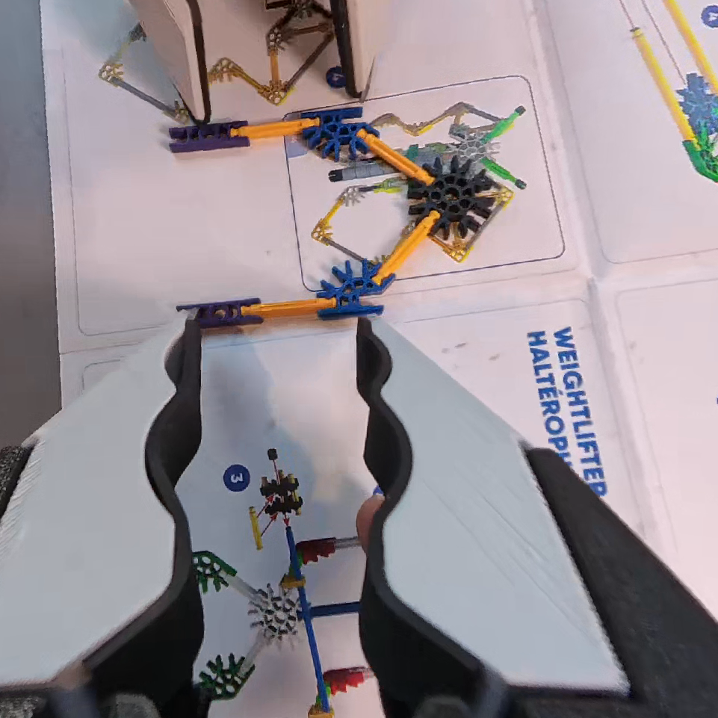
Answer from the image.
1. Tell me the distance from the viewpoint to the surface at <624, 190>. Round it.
About 0.17 m
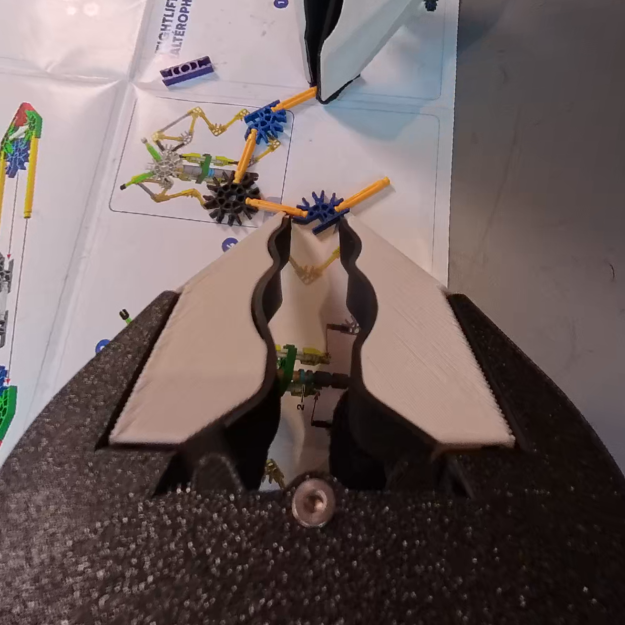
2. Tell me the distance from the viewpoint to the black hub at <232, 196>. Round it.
About 0.15 m
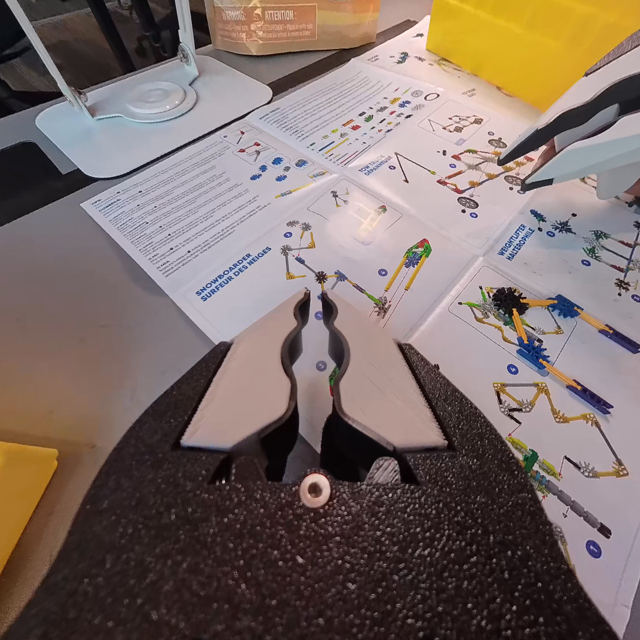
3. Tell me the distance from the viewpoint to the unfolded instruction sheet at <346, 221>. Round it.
About 0.23 m
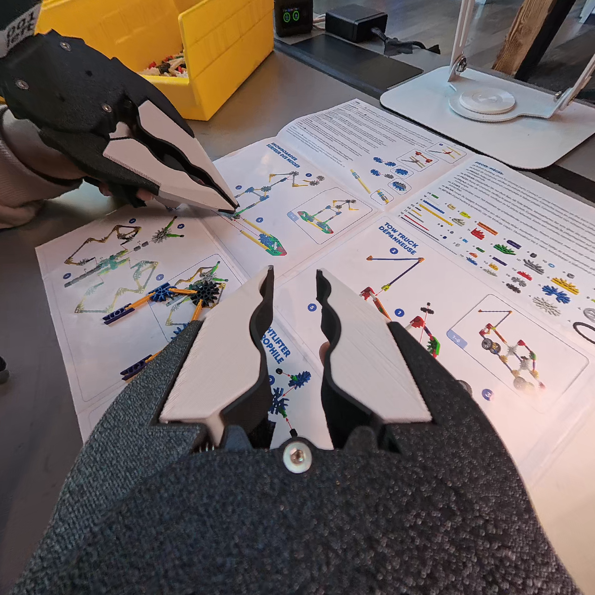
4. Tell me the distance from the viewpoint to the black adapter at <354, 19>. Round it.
About 0.44 m
